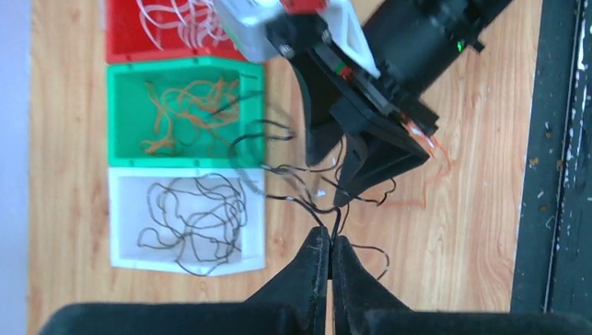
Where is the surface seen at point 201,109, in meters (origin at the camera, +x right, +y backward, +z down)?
(-0.115, -0.507, -0.070)

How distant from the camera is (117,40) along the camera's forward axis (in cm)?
49.8

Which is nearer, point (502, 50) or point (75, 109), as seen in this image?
point (502, 50)

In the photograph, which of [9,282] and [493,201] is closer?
[493,201]

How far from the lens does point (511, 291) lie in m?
0.405

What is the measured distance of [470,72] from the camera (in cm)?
42.2

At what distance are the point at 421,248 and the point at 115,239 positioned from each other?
14.35 inches

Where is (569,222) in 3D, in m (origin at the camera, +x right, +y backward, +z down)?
(0.286, -0.386, 0.057)

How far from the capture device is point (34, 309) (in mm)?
652

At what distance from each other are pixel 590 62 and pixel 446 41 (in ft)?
0.890

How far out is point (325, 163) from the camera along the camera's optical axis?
1.573 ft

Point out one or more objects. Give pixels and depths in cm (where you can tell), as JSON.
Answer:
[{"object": "thin black cable", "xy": [300, 200]}, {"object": "green bin", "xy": [119, 149], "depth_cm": 49.4}, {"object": "white bin", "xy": [123, 250], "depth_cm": 49.9}, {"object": "red bin", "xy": [114, 48], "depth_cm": 49.6}]

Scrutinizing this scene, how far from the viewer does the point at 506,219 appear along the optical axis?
408 mm

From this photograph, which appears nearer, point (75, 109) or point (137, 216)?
point (137, 216)

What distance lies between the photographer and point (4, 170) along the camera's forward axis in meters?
0.621

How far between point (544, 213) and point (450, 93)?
0.536 feet

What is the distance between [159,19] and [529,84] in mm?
431

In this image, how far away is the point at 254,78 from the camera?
1.557ft
